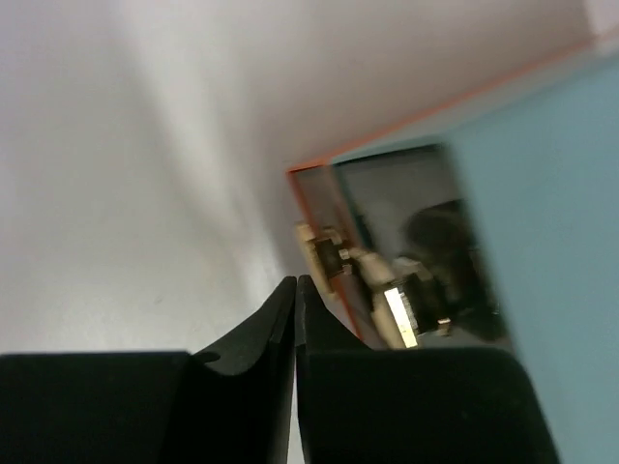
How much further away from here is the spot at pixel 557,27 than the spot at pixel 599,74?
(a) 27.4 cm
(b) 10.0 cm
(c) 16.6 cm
(c) 16.6 cm
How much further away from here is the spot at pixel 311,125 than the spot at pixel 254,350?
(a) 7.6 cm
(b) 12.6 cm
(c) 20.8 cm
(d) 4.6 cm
(b) 12.6 cm
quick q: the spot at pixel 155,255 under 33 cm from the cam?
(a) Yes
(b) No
(a) Yes
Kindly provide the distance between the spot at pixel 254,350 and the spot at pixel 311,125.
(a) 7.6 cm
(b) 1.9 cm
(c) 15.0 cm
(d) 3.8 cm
(c) 15.0 cm
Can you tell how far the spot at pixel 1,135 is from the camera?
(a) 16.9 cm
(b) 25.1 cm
(a) 16.9 cm
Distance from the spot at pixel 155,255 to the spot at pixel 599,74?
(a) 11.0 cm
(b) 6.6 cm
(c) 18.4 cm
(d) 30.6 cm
(c) 18.4 cm
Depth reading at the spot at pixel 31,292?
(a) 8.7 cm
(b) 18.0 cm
(b) 18.0 cm
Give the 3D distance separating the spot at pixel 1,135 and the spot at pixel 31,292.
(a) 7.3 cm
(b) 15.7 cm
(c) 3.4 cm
(a) 7.3 cm
